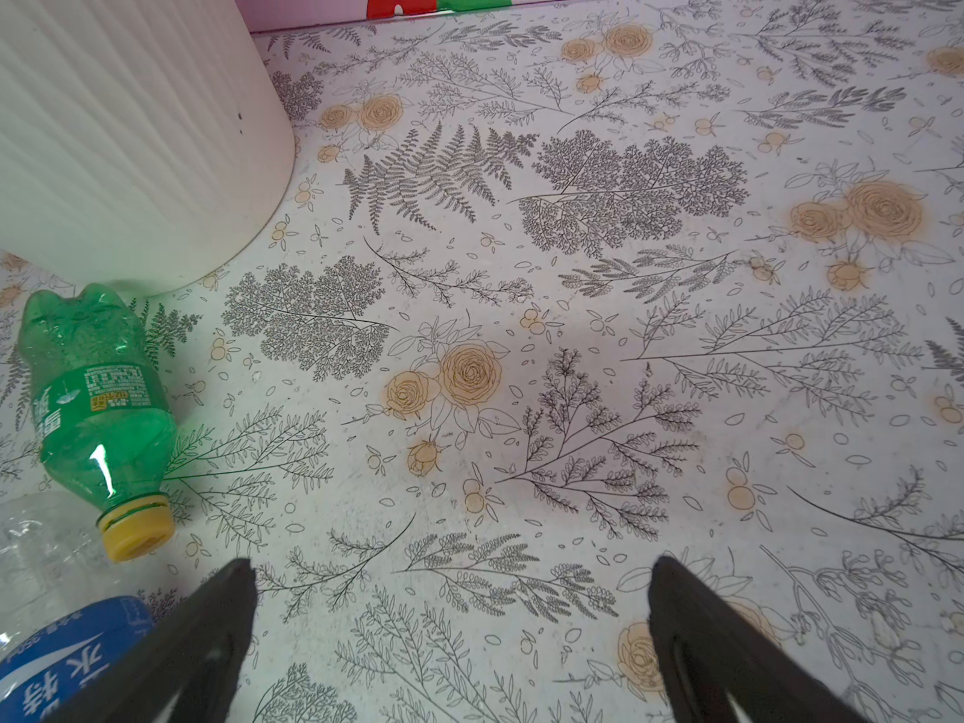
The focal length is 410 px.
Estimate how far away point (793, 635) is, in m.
0.188
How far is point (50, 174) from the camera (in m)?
0.208
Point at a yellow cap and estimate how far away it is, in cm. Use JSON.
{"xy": [135, 525], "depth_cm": 20.8}
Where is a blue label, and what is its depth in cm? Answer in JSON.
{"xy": [51, 666], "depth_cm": 17.0}
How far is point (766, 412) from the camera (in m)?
0.223
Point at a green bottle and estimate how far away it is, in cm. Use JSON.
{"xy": [103, 420], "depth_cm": 21.6}
